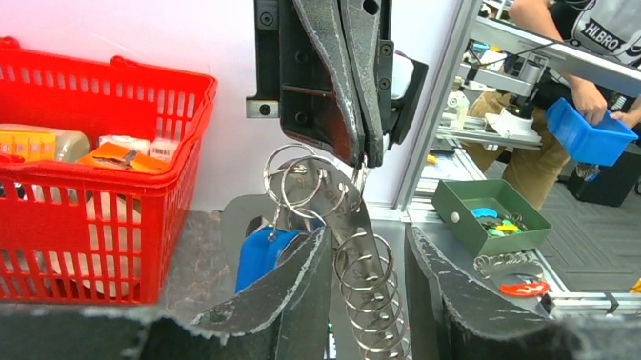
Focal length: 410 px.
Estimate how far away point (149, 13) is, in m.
0.616
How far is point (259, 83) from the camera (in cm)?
22.0
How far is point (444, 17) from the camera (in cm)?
71.1
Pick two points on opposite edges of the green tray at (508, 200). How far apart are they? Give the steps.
Actual size: about 21.0 cm
Edge pixels: (452, 181), (521, 249)
Size in the image = sqrt((521 - 452)^2 + (249 - 181)^2) = 97 px
